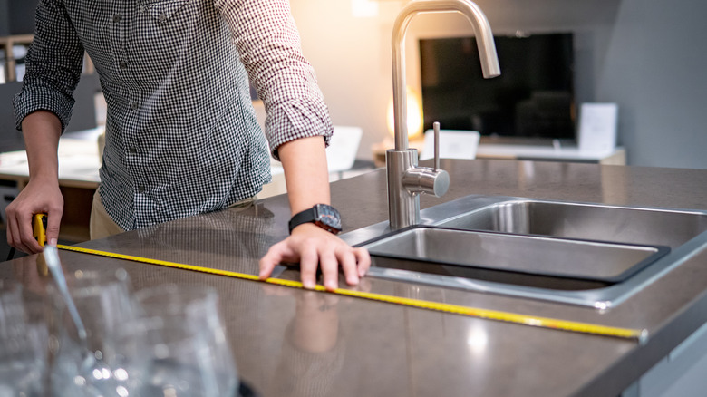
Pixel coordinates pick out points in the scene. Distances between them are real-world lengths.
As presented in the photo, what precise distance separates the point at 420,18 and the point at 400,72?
4000 millimetres

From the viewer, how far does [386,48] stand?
5.20 m

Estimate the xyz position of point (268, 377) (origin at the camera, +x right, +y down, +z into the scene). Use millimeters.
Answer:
(-74, 156, 664)

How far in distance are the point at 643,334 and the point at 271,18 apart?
737 mm

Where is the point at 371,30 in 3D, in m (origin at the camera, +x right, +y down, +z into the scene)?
(0.12, -1.16, 5.27)

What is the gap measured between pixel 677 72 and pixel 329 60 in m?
2.40

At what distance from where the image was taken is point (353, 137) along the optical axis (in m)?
4.40

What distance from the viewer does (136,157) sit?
1435 mm

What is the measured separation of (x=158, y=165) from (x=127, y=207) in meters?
0.12

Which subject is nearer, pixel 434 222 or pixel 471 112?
pixel 434 222

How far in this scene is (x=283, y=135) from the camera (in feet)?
3.63

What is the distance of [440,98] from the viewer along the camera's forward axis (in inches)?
194

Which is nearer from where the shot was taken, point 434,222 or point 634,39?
point 434,222

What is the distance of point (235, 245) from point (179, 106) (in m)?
0.37

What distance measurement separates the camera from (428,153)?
14.3 feet

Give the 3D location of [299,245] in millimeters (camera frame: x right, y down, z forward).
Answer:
(-69, 60, 973)

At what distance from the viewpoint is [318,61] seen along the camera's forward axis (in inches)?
220

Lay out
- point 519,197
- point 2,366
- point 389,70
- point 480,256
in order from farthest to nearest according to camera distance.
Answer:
point 389,70
point 519,197
point 480,256
point 2,366

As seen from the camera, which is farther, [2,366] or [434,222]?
[434,222]

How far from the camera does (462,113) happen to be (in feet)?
15.9

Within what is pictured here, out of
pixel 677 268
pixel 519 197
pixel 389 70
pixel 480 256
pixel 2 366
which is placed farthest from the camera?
pixel 389 70

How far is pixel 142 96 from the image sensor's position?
1.40m

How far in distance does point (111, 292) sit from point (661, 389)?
62cm
